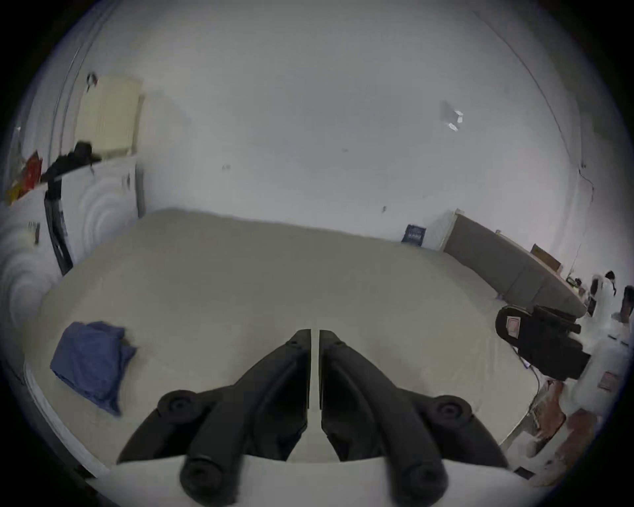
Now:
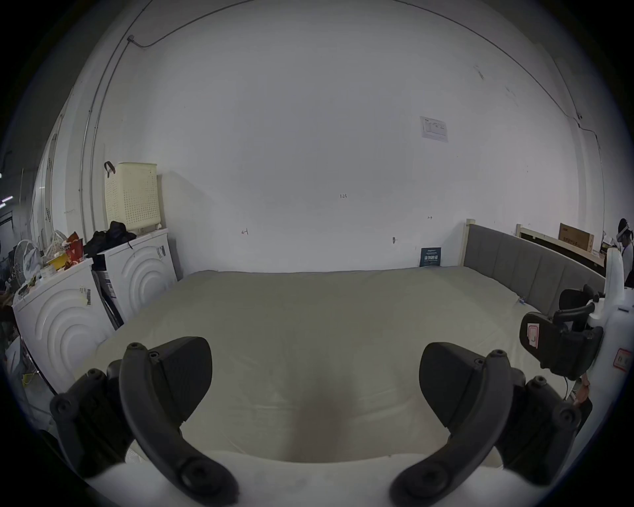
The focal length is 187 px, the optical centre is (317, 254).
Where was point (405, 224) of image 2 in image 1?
[399, 197]
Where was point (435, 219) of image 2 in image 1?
[427, 201]
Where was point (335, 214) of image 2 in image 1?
[331, 167]
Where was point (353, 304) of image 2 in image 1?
[343, 265]
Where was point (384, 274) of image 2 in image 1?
[370, 241]
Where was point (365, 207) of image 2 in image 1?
[363, 168]
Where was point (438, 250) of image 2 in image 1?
[423, 230]
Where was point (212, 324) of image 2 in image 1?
[174, 268]
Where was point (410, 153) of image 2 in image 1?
[421, 130]
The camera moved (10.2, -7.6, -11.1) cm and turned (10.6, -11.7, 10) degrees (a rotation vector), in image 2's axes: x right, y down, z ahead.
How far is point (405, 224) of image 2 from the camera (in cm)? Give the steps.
In image 1: (399, 197)
Lens distortion: too large to triangulate
Estimated depth ~ 113.0 cm
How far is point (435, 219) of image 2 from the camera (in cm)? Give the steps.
In image 1: (427, 201)
Lens distortion: too large to triangulate
Estimated depth ~ 111.4 cm
